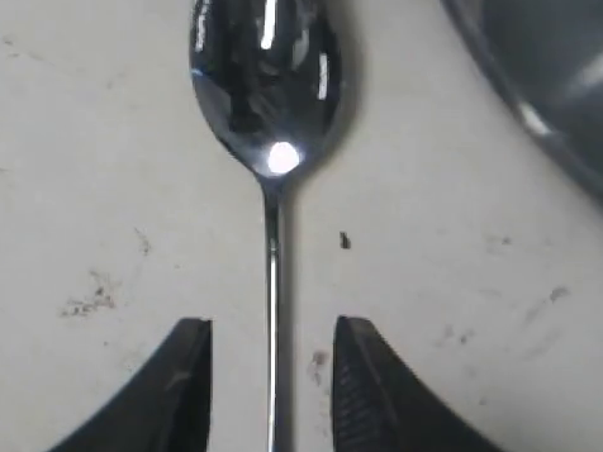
Depth reading at point (449,367)?
Options: 17.4 cm | 37.2 cm | 79.5 cm
Answer:
17.4 cm
how far past point (232,103) is point (506,447), depth-wise
Report lengths in centimeters.
Answer:
2.5 cm.
Calculate the distance from point (449,367) to point (506,447).
Options: 8.7 cm | 2.7 cm | 4.8 cm
Answer:
2.7 cm
the camera and point (437,74) less than 20 cm apart?
Options: Yes | No
Answer:
Yes
Looking at this photo, what's the depth of point (323,351)?
Options: 33.4 cm | 18.0 cm
Answer:
18.0 cm
what is distance of point (143,291) to the camera
Options: 40.9 cm | 60.8 cm | 27.6 cm | 18.6 cm
Answer:
18.6 cm
How far is it from point (232,103) over to point (143,291)?
Options: 13.3 cm | 3.4 cm | 6.7 cm | 26.5 cm
Answer:
6.7 cm
